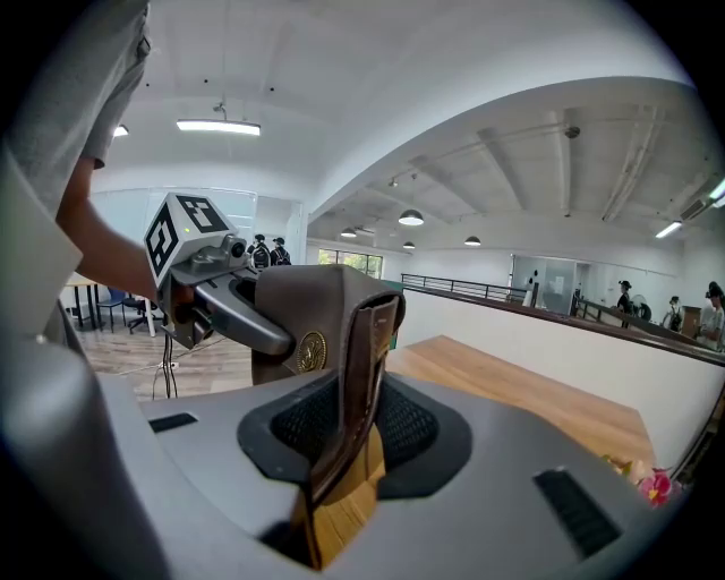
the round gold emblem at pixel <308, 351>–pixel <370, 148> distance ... 2.21 m
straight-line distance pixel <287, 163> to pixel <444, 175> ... 3.73 m
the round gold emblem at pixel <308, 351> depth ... 0.13 m
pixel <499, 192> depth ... 3.69 m
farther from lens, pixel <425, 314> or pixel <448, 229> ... Pixel <448, 229>
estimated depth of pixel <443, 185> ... 3.99 m
